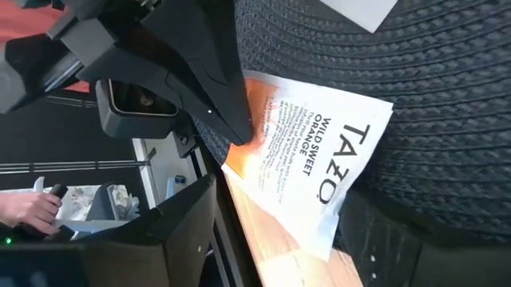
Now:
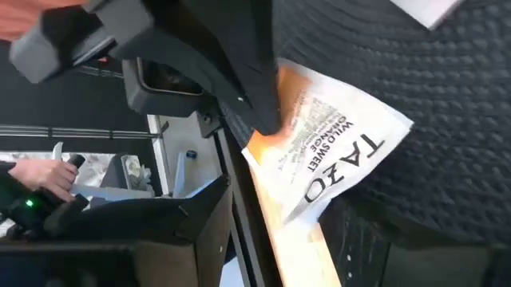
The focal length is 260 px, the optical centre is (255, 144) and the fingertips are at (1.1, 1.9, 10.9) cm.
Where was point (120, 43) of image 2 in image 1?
[86, 65]
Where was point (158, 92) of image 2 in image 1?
[131, 114]
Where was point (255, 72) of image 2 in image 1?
[221, 84]
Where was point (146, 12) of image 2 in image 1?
[109, 34]
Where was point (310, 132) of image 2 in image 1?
[285, 135]
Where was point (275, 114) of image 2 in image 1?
[247, 123]
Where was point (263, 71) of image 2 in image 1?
[228, 83]
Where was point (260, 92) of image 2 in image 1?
[229, 104]
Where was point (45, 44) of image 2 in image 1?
[13, 73]
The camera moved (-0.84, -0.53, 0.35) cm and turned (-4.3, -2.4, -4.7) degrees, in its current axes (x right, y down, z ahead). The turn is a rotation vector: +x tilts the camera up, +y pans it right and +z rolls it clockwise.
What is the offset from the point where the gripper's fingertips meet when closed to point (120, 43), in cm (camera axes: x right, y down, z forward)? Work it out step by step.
Match in image 1: (86, 65)
Lens distortion: small
With the camera's turn undone = (86, 65) rotated by (4.3, 2.4, 4.7) degrees = (104, 32)
Shift in x = 104 - 120 = -16 px
Pixels from centre = 104 - 255 = -151 px
Depth = (focal length · move right - pixels from centre · move ahead) / shift = (260 · (-0.84) - (-151) · 0.35) / (-16) = (-218.4 - (-52.85)) / (-16) = -165.55 / (-16) = 10.3 cm
Right of the camera = (x - centre x) · depth / focal length = (120 - 255) · 10.3 / 260 = -5.3 cm
Down from the camera = (y - centre y) · depth / focal length = (43 - 144) · 10.3 / 260 = -4.0 cm
From the fingertips = (right, down, depth) - fingertips = (-5.3, -4.0, 10.3) - (1.1, 1.9, 10.9) = (-6.4, -5.9, -0.6) cm
Would the fingertips close on that exact spot? no
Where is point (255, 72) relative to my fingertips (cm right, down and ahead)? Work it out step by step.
Match in image 1: (221, 84)
Lens distortion: small
With the camera's turn undone = (221, 84) rotated by (4.3, 2.4, 4.7) degrees = (237, 61)
Shift in x = 237 - 255 = -18 px
Pixels from centre = 237 - 255 = -18 px
Depth = (focal length · move right - pixels from centre · move ahead) / shift = (260 · (-0.84) - (-18) · 0.35) / (-18) = (-218.4 - (-6.3)) / (-18) = -212.1 / (-18) = 11.8 cm
Right of the camera = (x - centre x) · depth / focal length = (255 - 255) · 11.8 / 260 = 0.0 cm
Down from the camera = (y - centre y) · depth / focal length = (72 - 144) · 11.8 / 260 = -3.3 cm
From the fingertips = (right, down, depth) - fingertips = (0.0, -3.3, 11.8) - (1.1, 1.9, 10.9) = (-1.1, -5.2, 0.9) cm
Would the fingertips close on that exact spot? no
